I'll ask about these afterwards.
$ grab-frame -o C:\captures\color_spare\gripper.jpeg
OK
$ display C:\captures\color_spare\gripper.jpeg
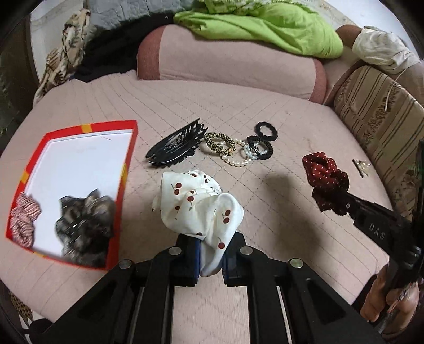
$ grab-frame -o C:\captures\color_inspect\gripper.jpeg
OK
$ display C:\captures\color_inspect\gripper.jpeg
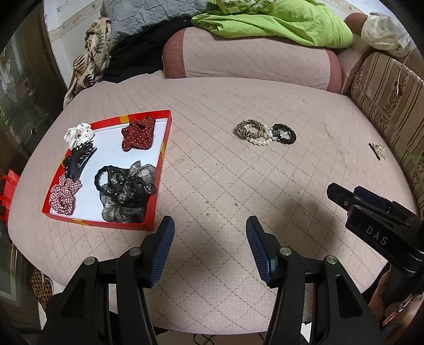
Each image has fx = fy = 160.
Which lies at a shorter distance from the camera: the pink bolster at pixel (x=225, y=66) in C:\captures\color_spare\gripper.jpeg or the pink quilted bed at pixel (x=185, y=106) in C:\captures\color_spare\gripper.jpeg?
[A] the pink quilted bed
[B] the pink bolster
A

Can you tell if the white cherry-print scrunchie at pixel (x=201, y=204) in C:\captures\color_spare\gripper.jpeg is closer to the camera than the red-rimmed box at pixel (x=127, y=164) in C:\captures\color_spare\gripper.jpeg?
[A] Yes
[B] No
A

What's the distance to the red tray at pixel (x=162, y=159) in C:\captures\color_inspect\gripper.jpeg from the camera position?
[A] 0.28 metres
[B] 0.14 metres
A

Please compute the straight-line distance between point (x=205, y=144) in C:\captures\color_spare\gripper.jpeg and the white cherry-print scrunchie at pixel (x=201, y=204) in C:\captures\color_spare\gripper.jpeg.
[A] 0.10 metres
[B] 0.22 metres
B

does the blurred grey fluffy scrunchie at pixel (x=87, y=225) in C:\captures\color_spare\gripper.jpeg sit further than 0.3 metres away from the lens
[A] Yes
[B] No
B

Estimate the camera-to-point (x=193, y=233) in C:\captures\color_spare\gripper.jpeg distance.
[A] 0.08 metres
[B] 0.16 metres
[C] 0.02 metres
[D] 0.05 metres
A

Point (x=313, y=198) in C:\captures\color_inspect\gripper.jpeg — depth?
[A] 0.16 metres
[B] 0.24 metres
B

